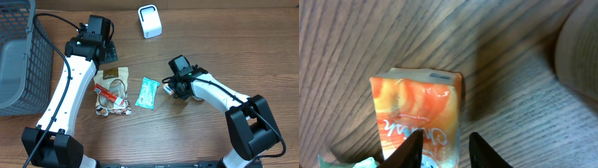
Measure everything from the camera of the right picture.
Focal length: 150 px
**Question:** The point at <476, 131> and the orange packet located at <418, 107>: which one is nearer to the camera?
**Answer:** The orange packet located at <418, 107>

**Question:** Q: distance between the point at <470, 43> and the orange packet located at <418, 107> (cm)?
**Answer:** 4.9 cm

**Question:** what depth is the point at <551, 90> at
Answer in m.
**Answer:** 0.090 m

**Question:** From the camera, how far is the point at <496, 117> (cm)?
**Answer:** 10.4 cm

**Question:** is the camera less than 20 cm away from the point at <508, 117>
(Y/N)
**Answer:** Y

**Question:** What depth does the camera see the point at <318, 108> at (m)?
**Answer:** 0.147 m

